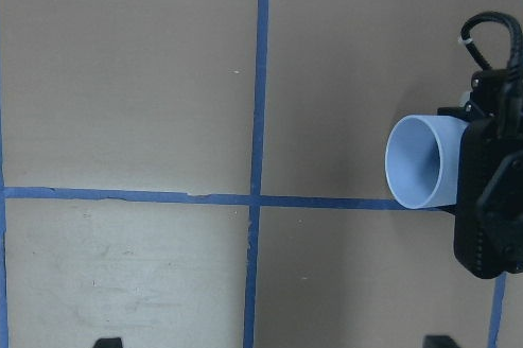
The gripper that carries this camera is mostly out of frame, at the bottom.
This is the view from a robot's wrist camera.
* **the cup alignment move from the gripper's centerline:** 0.14 metres to the right / 0.04 metres up
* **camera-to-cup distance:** 0.42 metres
